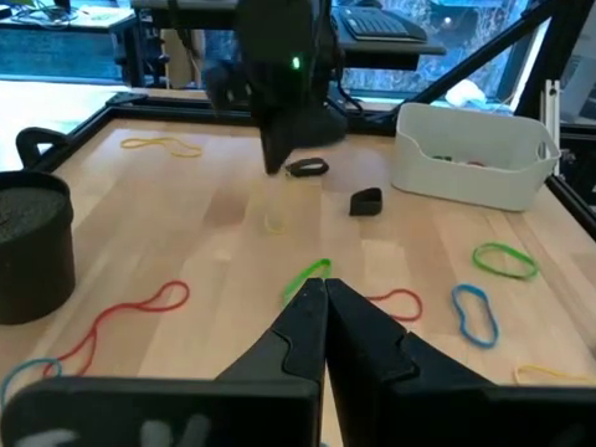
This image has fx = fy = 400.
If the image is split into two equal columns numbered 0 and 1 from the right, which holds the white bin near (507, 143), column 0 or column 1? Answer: Column 0.
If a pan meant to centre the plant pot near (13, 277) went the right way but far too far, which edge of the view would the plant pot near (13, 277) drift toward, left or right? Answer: Right.
